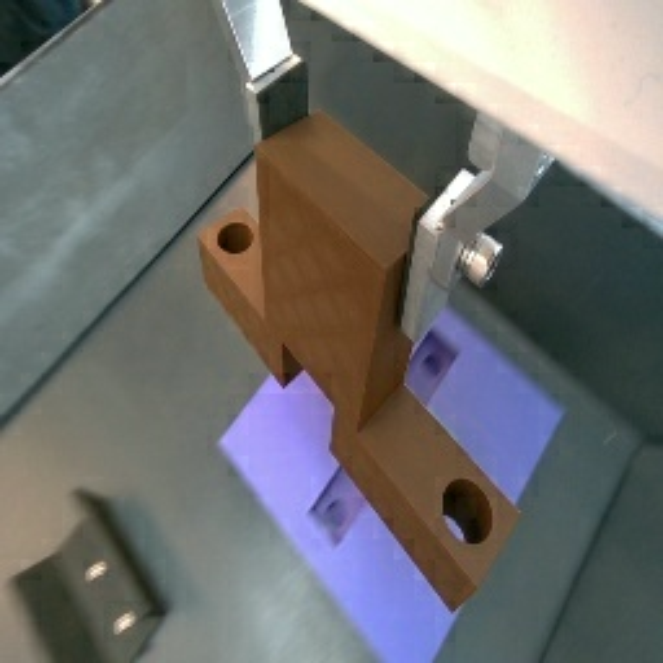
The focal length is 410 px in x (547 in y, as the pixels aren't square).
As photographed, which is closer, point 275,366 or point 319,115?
point 319,115

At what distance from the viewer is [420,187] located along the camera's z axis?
46.7 cm

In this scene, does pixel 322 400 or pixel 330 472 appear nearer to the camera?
pixel 330 472

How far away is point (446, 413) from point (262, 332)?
24.2cm

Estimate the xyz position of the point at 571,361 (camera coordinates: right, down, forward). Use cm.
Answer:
(26.3, 2.4, 42.8)

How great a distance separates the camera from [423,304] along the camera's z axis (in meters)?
0.119

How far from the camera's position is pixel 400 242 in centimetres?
11.7

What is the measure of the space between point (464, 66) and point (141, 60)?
0.547m

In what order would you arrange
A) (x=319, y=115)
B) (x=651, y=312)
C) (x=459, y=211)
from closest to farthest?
(x=459, y=211) < (x=319, y=115) < (x=651, y=312)

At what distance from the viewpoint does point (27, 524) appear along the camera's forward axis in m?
0.429

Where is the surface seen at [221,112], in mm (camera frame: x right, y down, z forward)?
(-142, -226, 555)

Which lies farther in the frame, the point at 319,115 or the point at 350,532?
the point at 350,532

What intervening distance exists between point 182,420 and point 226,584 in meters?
0.141

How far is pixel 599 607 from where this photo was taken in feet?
1.131

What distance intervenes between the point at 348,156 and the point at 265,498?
287 millimetres

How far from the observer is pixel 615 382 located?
40.1 centimetres

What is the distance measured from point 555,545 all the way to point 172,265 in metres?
0.495

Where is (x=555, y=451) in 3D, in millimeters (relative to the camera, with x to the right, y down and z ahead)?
(238, 94, 413)

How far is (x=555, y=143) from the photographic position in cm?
6.6

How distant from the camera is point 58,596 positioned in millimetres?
389

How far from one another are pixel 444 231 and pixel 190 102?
1.721ft

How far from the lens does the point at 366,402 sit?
15.5cm

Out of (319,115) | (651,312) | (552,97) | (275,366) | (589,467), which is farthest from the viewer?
(589,467)
